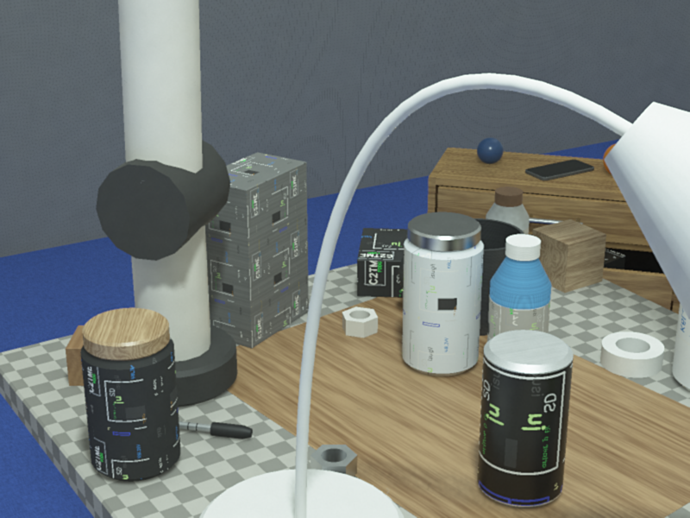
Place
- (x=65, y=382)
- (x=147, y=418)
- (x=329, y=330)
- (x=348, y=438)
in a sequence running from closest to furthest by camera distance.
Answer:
(x=147, y=418) < (x=348, y=438) < (x=65, y=382) < (x=329, y=330)

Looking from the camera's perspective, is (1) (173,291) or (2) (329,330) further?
(2) (329,330)

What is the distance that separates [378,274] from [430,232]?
0.675ft

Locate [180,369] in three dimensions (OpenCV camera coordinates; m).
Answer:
(-0.143, 0.097, 1.033)

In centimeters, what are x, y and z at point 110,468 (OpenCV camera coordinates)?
(-18.3, 16.4, 92.7)

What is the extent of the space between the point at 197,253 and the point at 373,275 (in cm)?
27.6

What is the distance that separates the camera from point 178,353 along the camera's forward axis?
3.430 feet

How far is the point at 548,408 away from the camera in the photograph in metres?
0.865

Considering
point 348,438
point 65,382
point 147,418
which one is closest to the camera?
point 147,418

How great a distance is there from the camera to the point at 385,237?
130.1 centimetres

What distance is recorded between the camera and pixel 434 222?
42.26 inches

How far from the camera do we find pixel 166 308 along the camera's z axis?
1.027 metres

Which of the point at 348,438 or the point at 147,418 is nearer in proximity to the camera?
the point at 147,418

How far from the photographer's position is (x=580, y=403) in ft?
3.437

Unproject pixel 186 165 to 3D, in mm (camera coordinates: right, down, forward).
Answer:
(-132, -78, 987)

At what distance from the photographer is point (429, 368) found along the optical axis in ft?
3.569

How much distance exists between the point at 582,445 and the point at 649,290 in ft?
4.545

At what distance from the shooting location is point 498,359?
0.864 m

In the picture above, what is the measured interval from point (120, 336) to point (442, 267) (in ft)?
0.988

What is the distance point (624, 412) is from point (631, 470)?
9.4cm

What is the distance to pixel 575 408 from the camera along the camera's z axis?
1.039 meters

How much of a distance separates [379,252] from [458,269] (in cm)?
22.2
